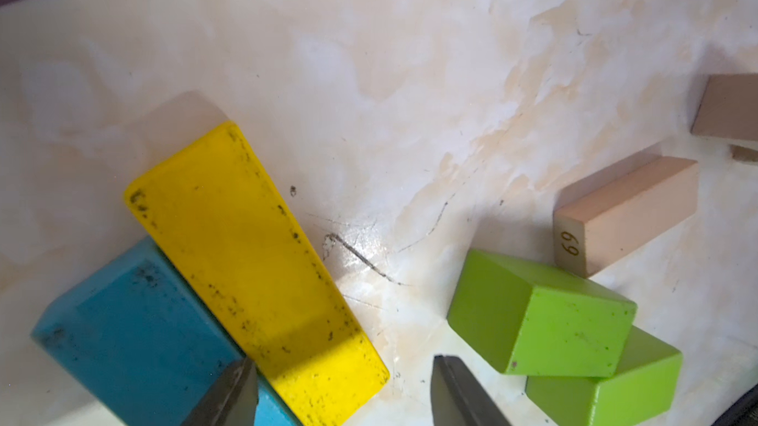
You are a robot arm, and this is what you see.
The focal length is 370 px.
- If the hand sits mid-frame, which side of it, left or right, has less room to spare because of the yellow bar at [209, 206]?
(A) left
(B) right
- A
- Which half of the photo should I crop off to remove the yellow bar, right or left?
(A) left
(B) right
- A
